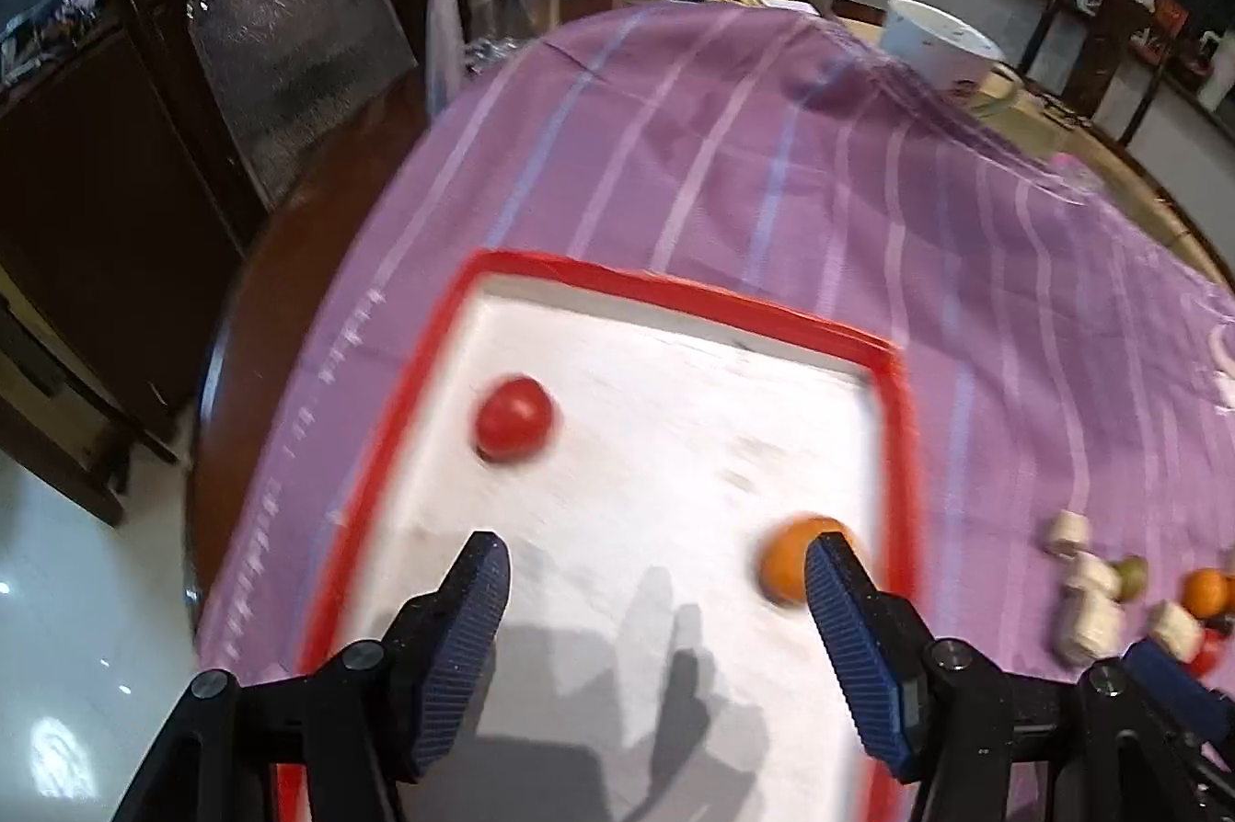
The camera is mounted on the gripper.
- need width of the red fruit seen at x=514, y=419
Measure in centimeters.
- I'd say 3.5 cm.
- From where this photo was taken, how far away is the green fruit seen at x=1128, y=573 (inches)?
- That's 8.3 in.
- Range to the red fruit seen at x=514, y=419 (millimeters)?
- 204 mm, roughly.
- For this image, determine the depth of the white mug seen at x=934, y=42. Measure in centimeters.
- About 32.4 cm from the camera.
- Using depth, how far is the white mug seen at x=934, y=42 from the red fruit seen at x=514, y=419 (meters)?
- It comes to 0.392 m.
